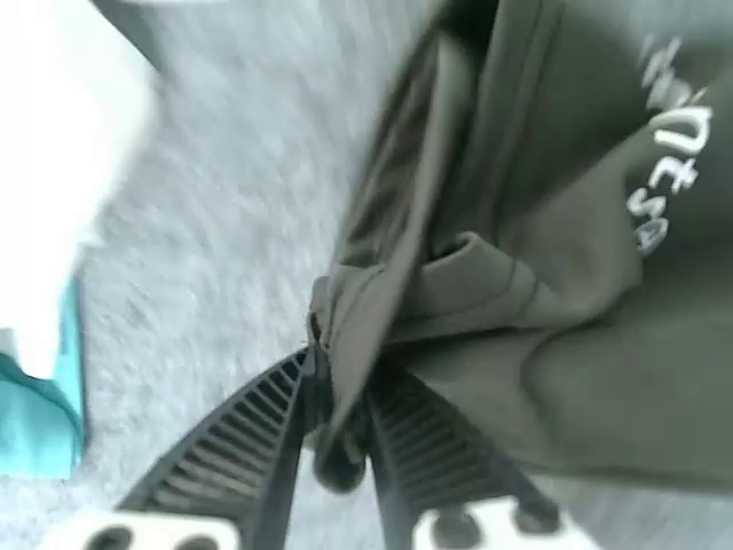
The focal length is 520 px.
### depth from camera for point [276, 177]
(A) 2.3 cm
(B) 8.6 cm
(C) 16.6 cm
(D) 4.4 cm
C

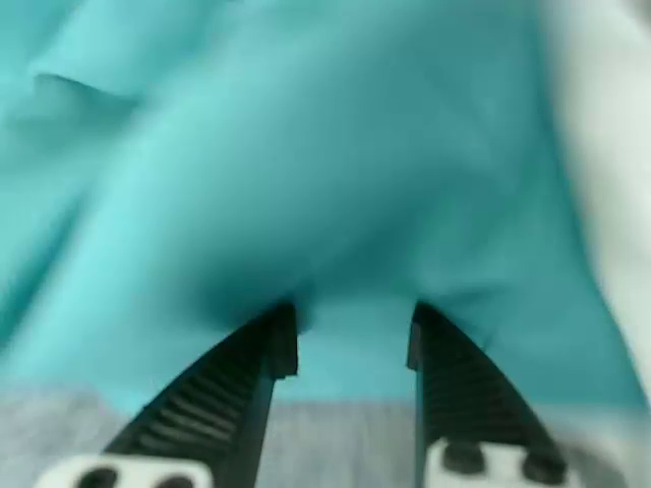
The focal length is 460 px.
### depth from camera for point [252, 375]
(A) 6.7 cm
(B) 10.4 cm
B

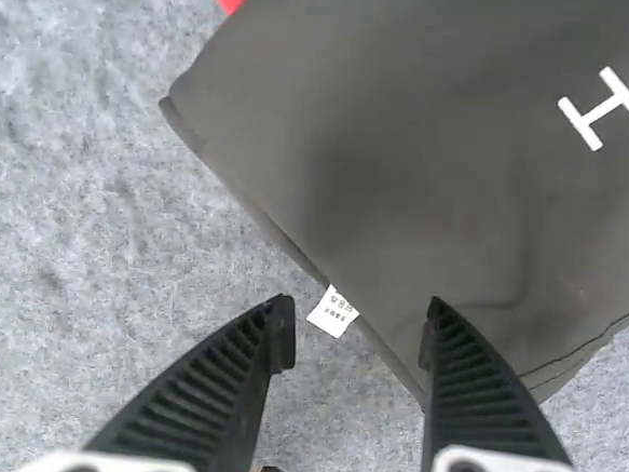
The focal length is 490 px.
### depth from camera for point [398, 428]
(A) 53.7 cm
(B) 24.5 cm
B

